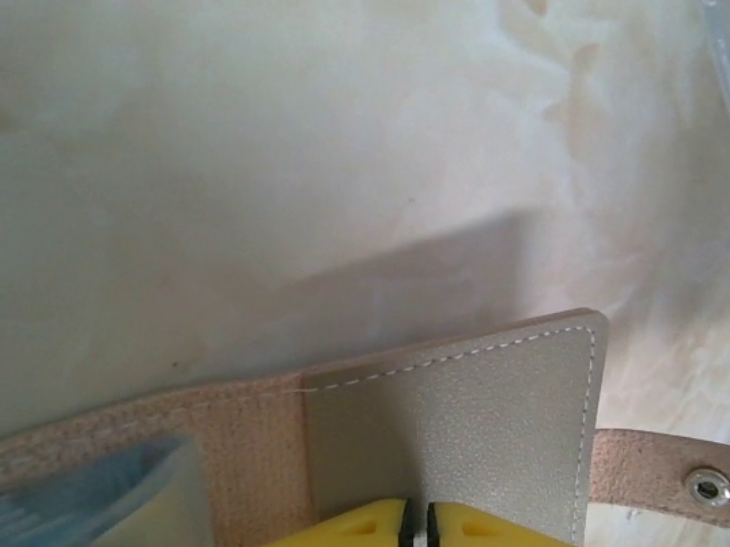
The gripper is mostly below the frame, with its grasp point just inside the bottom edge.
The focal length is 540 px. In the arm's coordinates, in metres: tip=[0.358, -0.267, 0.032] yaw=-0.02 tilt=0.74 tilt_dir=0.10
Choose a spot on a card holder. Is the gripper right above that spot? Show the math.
Card holder: at (453, 423)
Spot straight below the gripper: (365, 483)
Error right in the image ~ 0.011 m
Error up in the image ~ 0.015 m
Image right, in the arm's axes = (cos(yaw), sin(yaw)) = (cos(-0.02), sin(-0.02)) = (1.000, -0.020)
Image up, in the arm's axes = (-sin(yaw), cos(yaw)) = (0.020, 1.000)
Move = error right * image right + error up * image up = 0.011 * (1.000, -0.020) + 0.015 * (0.020, 1.000) = (0.011, 0.015) m
New position = tip + move = (0.358, -0.267) + (0.011, 0.015) = (0.369, -0.252) m
Length of the move = sqrt(0.011**2 + 0.015**2) = 0.019 m
Lined up (within 0.02 m)? 0.019 < 0.02, so yes
